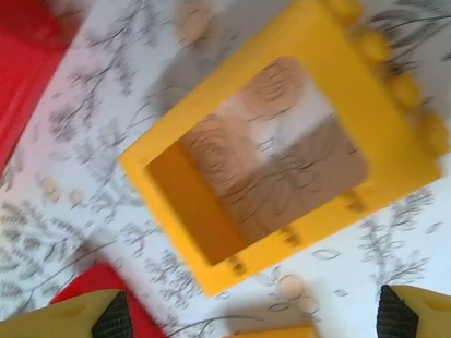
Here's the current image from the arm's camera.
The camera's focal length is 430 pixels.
Relative to where the hand is now, is the orange-yellow frame brick at x=402, y=139 left or right? right
on the wrist cam picture how far up or down is the orange-yellow frame brick at x=402, y=139 from where the fingers aim
Answer in millimeters. up: 24
Compute the distance along the gripper's forward axis from the finger tips to the orange-yellow frame brick at x=402, y=139. Answer in millimeters. Digits only. 37
